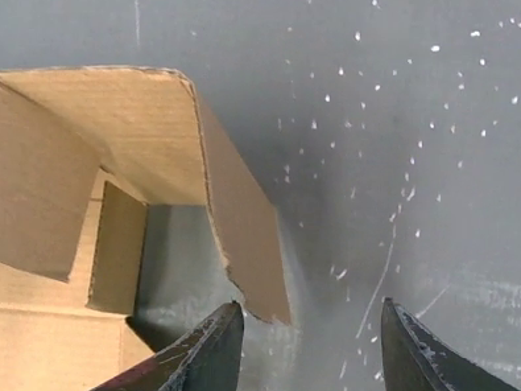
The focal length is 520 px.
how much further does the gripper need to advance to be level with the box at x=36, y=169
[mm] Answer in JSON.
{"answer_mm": 28}
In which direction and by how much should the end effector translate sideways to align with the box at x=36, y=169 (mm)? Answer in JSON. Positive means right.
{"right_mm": -77}
